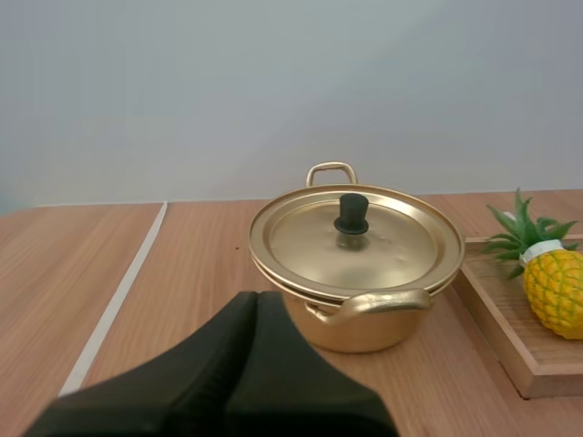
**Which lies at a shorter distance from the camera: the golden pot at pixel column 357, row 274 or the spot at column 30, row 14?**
the golden pot at pixel column 357, row 274

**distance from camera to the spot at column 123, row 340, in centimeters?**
about 28.3 cm

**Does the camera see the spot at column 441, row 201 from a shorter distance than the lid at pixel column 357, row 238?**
no

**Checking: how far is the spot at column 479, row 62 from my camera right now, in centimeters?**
about 42.1 cm

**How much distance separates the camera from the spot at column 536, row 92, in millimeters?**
about 444 mm

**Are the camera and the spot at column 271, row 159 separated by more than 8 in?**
yes

